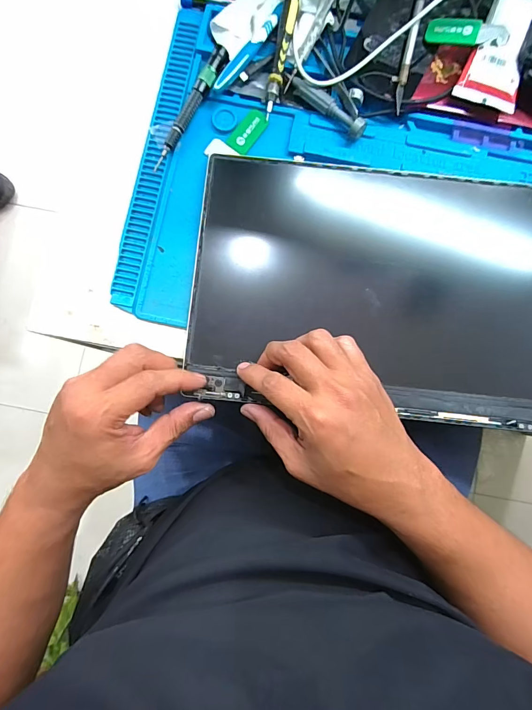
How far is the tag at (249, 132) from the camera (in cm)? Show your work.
Edges: (263, 111), (233, 150)
Real size across the view ≈ 4.8 cm
Size in the image = √((263 - 233)² + (150 - 111)²) = 49 px
Focal length ≈ 350 px
Depth = focal length · real size / size in the image = 350 · 4.8 / 49 = 34.3 cm
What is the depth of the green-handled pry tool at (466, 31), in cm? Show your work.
Edges: (425, 31), (509, 34)
Real size across the view ≈ 7.7 cm
Size in the image = √((509 - 425)² + (34 - 31)²) = 84 px
Depth = focal length · real size / size in the image = 350 · 7.7 / 84 = 32.1 cm
